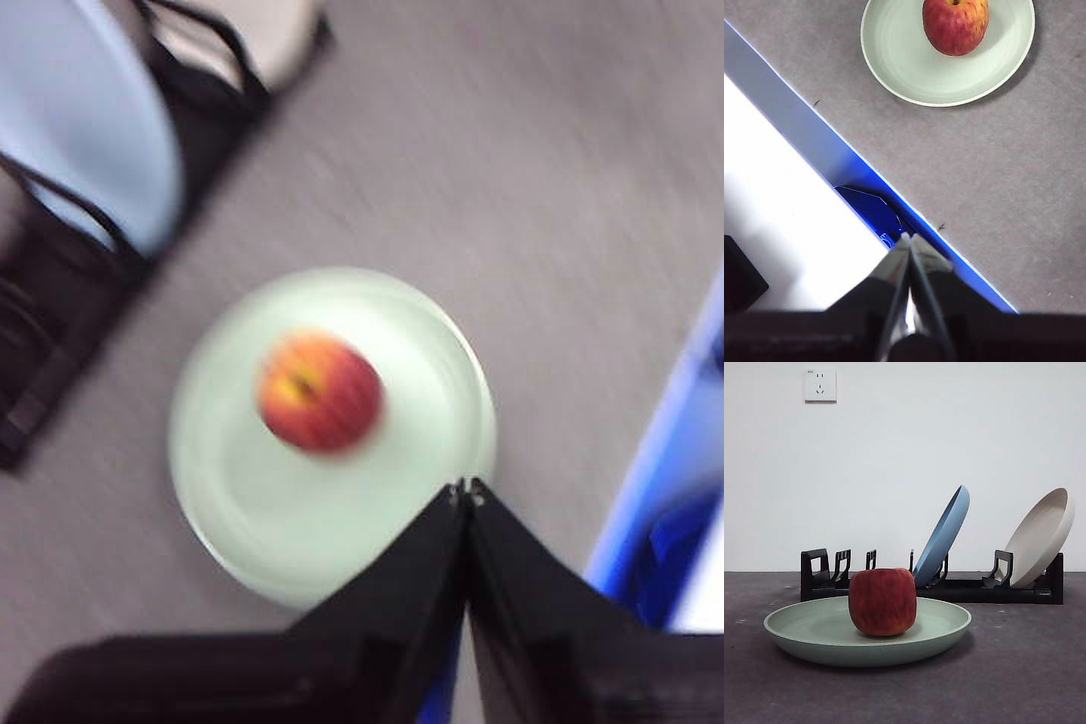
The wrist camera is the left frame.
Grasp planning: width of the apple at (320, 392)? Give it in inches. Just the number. 3
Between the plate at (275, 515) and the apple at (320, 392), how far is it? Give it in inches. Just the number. 4
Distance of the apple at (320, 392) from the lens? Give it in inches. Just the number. 15
